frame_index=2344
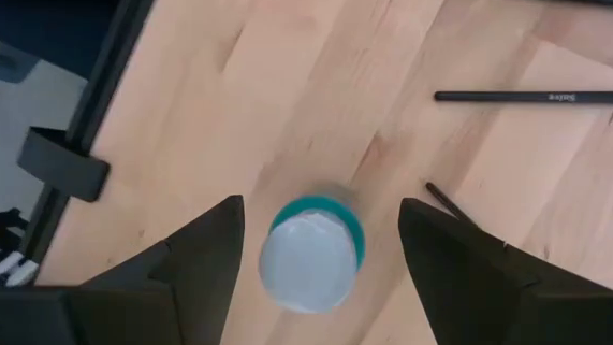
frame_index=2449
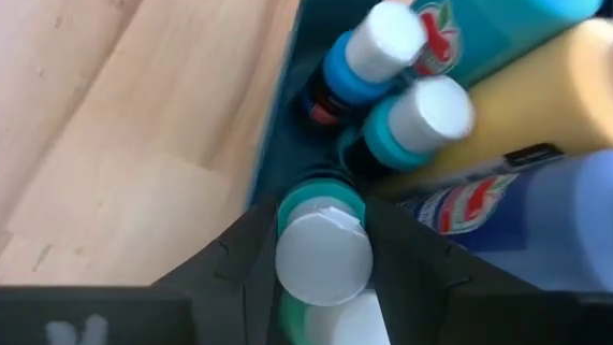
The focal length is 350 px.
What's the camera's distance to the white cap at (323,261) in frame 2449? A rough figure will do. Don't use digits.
Ten centimetres.
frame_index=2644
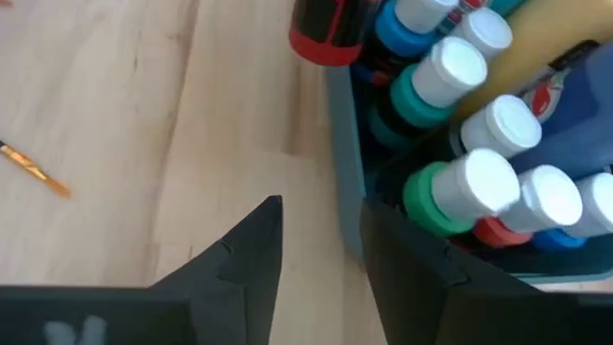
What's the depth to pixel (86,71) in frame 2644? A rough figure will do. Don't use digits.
Twenty-one centimetres.
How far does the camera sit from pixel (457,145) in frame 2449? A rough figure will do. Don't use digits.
Sixteen centimetres.
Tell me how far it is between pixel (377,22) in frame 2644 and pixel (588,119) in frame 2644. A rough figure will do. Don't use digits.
Eleven centimetres.
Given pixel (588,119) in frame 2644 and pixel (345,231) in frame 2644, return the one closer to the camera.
Pixel (588,119) in frame 2644.
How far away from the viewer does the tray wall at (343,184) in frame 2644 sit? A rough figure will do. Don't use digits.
Twenty-one centimetres.
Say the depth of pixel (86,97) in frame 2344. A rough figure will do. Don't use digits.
Twenty-one centimetres.
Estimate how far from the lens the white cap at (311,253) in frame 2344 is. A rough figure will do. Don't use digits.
Nine centimetres.
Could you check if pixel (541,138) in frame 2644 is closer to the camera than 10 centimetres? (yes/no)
No.
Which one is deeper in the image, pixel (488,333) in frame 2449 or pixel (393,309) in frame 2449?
Pixel (393,309) in frame 2449.
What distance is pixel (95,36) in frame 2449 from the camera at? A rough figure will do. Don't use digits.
Nineteen centimetres.
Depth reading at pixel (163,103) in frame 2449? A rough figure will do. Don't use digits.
Twenty centimetres.
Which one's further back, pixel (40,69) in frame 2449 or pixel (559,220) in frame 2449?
Pixel (40,69) in frame 2449.
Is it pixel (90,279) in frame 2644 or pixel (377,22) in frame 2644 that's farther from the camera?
Pixel (377,22) in frame 2644.
